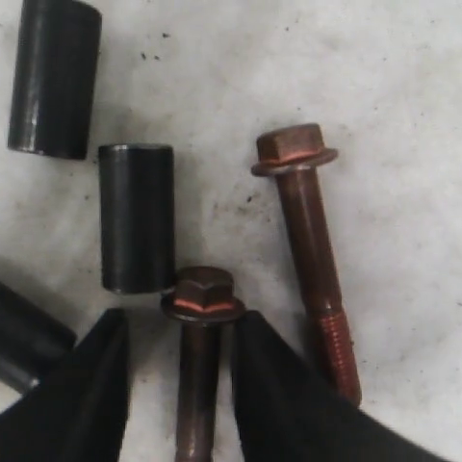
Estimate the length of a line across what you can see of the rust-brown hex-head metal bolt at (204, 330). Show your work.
Real span: about 4.3 cm
Endpoints: (199, 267), (214, 435)
Span in pixels = sqrt((214 - 199)^2 + (435 - 267)^2) = 169 px
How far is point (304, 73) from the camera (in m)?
0.120
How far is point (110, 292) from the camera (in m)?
0.121
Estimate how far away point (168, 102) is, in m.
0.118
